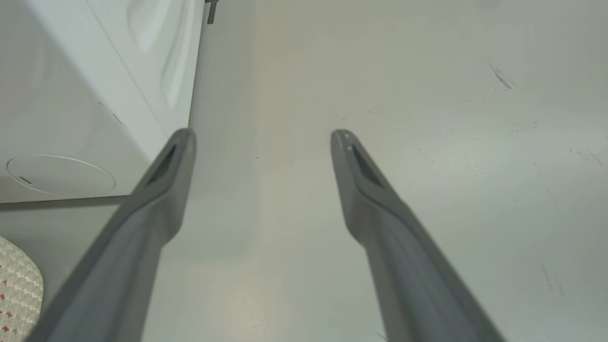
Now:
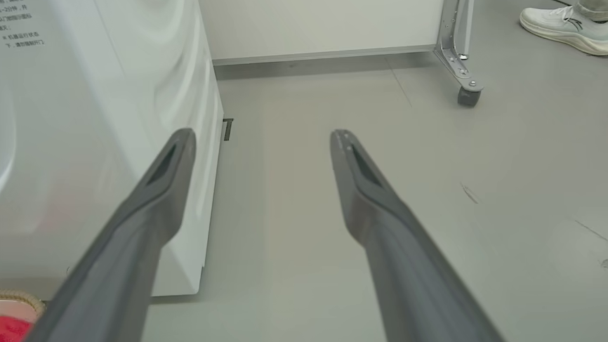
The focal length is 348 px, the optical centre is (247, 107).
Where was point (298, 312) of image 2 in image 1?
[291, 209]
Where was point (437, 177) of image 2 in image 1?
[462, 59]
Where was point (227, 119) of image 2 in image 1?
[210, 0]
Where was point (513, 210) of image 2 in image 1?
[552, 95]
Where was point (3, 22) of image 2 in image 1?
out of view
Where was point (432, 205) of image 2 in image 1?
[454, 90]
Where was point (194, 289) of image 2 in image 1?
hidden
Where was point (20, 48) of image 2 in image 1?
out of view
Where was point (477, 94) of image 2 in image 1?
out of view
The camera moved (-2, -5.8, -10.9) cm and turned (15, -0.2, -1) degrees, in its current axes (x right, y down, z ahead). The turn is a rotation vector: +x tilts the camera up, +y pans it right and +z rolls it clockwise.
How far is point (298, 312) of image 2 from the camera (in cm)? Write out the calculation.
In image 1: (291, 209)
Lens distortion: small
With the camera's turn undone = (291, 209) rotated by (-15, 0.2, 1) degrees = (295, 320)
Shift in y = 320 - 312 = 8 px, too small to triangulate
Estimated depth ~ 46.9 cm
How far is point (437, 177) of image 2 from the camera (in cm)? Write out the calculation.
In image 1: (462, 59)
Lens distortion: small
With the camera's turn undone = (462, 59) rotated by (-15, 0.2, 1) degrees = (464, 154)
Shift in x = 464 - 437 = 27 px
Pixels from centre = 464 - 247 = 217 px
Depth = (focal length * move right - pixels from centre * move ahead) / shift = (348 * (-2) - 217 * (-10.9)) / 27 = (-696 - (-2365.3)) / 27 = 1669.3 / 27 = 61.8 cm
